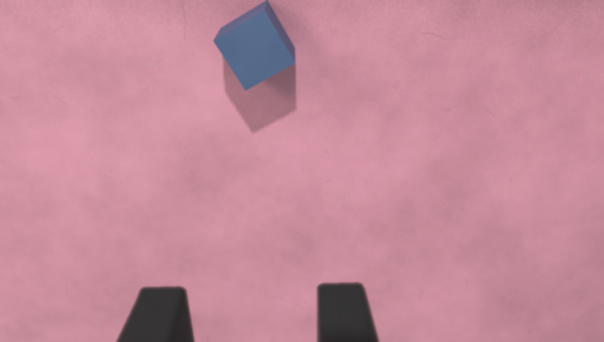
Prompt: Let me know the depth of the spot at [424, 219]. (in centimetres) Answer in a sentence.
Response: Relative to the camera, the spot at [424, 219] sits at a depth of 32.9 centimetres.

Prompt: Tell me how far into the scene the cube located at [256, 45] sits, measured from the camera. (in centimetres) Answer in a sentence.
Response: The camera sees the cube located at [256, 45] at a depth of 24.8 centimetres.

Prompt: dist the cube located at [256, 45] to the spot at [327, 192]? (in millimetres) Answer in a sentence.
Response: The distance from the cube located at [256, 45] to the spot at [327, 192] is 109 millimetres.

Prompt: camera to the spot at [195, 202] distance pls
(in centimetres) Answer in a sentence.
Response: Seen from the camera, the spot at [195, 202] lies at a depth of 32.1 centimetres.

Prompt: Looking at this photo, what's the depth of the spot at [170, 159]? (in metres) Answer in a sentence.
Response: The depth of the spot at [170, 159] is 0.307 metres.

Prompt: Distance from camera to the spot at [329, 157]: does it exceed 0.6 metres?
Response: no

